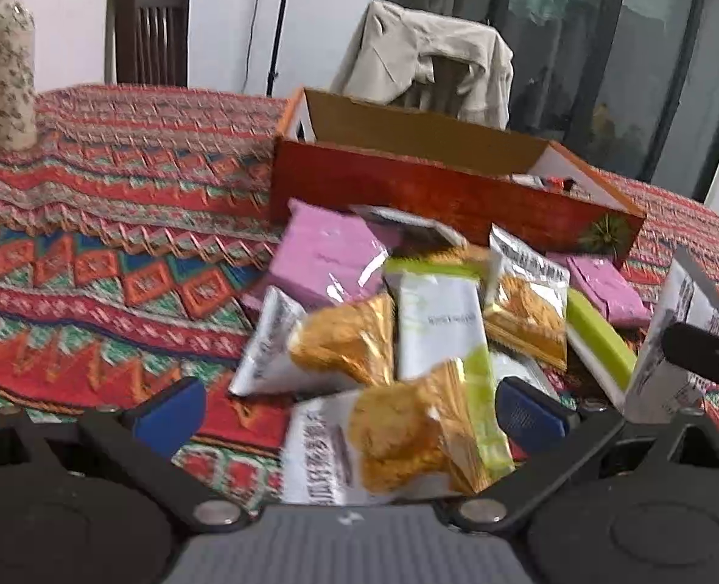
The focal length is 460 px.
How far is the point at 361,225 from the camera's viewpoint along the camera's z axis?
27.6 centimetres

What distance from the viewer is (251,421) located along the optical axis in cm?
19.0

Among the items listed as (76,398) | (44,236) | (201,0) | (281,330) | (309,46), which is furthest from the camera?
(309,46)

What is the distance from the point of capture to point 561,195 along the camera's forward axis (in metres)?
0.330

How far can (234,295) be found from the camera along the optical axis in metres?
0.259

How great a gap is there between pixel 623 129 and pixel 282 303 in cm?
257.9

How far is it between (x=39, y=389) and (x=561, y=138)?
8.210 ft

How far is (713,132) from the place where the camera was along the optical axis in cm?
211.9

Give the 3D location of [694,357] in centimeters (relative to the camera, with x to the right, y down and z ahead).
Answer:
(13.2, 2.8, 14.3)

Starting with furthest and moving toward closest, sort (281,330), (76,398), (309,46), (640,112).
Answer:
(640,112) > (309,46) > (281,330) > (76,398)

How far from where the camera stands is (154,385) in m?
0.191

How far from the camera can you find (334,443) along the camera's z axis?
0.175 meters

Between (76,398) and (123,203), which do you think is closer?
(76,398)

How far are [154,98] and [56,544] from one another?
2.371ft

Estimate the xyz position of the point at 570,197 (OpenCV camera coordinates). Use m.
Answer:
(0.170, -0.074, 0.332)

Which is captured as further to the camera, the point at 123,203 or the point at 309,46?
the point at 309,46

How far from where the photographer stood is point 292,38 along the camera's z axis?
5.420ft

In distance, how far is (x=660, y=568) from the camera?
41 millimetres

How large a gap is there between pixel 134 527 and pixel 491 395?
164 millimetres

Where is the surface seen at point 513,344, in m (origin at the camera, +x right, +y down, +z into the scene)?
(0.086, 0.030, 0.244)

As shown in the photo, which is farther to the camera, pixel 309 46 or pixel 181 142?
pixel 309 46

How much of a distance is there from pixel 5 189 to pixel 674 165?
10.014ft

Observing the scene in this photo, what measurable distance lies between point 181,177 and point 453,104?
1164 millimetres
